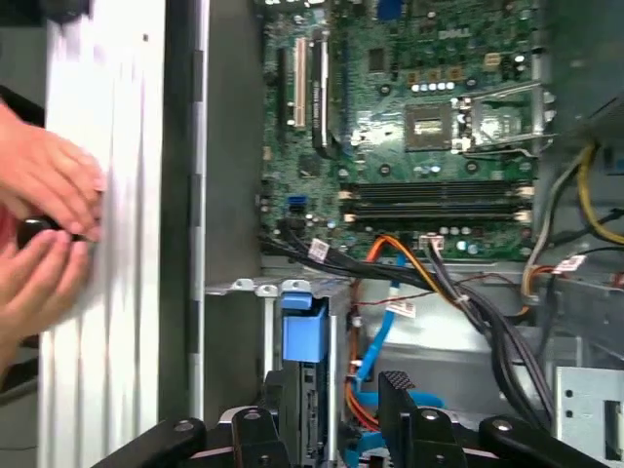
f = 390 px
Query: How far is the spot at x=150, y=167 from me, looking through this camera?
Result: That's 0.442 m.
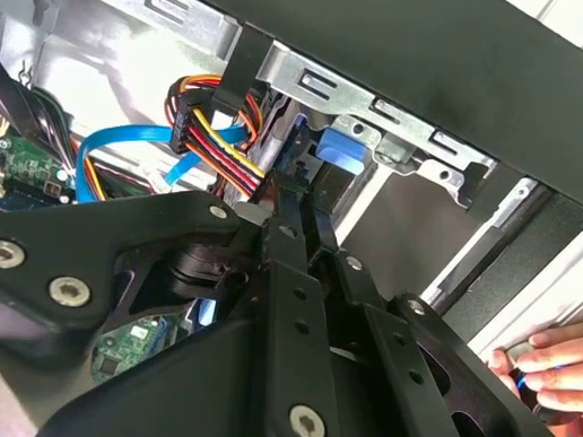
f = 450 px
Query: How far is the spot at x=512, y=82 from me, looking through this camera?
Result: That's 0.132 m.
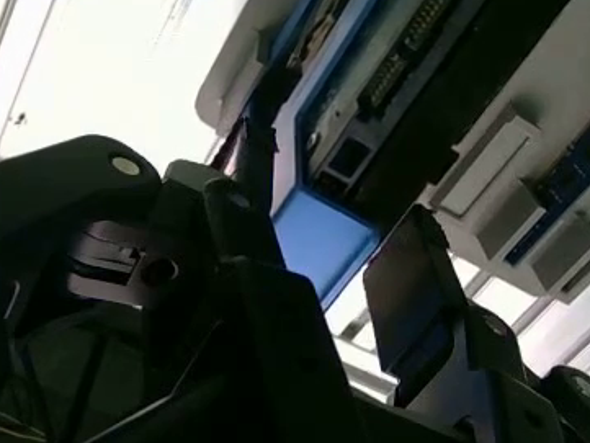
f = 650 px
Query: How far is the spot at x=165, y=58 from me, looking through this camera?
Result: That's 0.280 m.
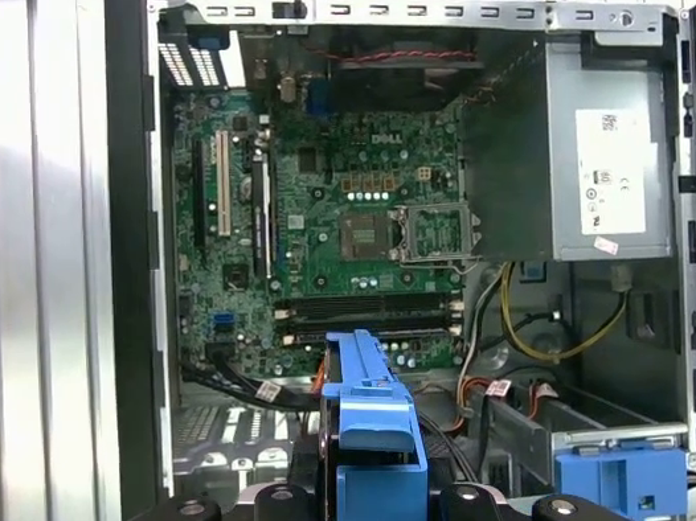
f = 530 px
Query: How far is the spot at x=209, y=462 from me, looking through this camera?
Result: That's 0.301 m.
